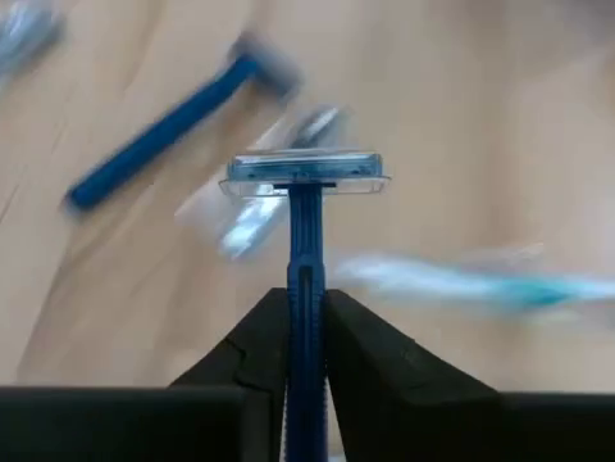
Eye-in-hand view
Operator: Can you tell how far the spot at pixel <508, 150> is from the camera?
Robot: Estimated at 21 cm.
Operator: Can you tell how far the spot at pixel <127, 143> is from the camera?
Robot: Estimated at 18 cm.
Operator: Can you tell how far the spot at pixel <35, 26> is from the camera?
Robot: Estimated at 19 cm.
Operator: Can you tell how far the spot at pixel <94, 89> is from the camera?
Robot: Estimated at 19 cm.
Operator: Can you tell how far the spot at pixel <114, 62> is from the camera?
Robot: Estimated at 19 cm.
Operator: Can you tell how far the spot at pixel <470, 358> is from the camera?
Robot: Estimated at 16 cm.
